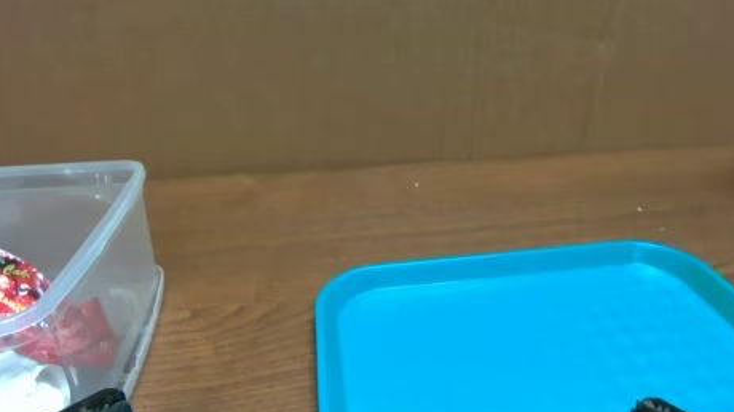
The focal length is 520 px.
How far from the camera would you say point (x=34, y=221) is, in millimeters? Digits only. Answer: 393
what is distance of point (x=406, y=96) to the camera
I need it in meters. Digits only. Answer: 0.595
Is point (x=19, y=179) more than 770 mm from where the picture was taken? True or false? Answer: False
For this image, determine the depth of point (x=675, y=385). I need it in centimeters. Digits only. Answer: 30.2
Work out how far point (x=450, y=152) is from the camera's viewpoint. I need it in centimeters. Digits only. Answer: 63.1
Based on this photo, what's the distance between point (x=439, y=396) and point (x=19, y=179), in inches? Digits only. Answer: 12.9
